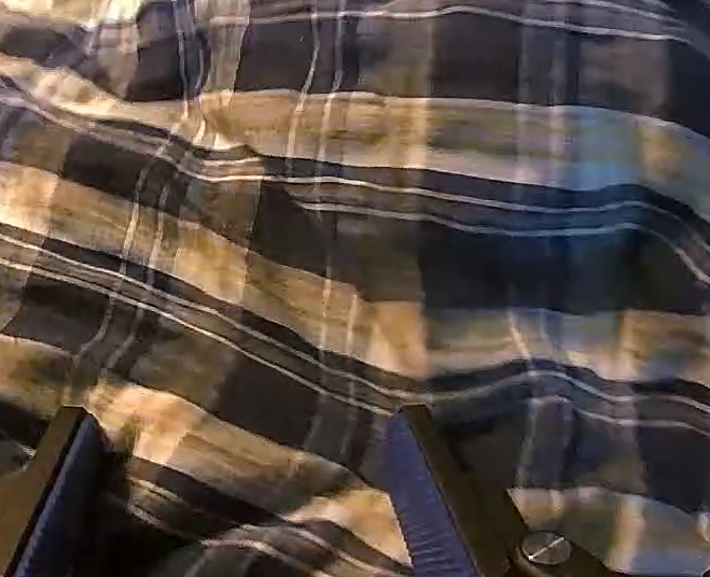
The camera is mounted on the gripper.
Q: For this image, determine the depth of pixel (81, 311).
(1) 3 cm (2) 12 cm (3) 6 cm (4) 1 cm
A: 2
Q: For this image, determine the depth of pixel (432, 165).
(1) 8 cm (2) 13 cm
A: 2
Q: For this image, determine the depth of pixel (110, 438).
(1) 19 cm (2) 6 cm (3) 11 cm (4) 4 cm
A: 3
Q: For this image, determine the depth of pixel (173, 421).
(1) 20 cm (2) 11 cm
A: 2
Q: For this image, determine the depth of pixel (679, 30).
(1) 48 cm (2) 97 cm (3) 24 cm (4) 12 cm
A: 4
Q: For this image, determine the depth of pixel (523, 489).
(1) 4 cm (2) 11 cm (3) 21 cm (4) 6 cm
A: 2
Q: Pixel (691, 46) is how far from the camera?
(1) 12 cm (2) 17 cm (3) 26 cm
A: 1
